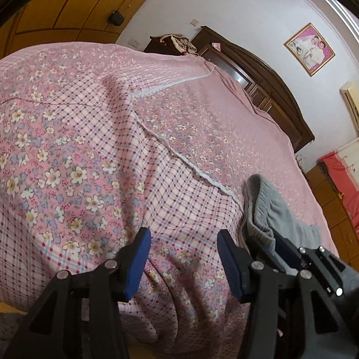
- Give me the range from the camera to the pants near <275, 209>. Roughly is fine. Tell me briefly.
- It's 9 inches away.
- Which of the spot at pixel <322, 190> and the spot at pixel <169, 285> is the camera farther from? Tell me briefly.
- Probably the spot at pixel <322, 190>.
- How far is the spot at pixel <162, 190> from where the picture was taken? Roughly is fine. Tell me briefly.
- The depth is 7 inches.
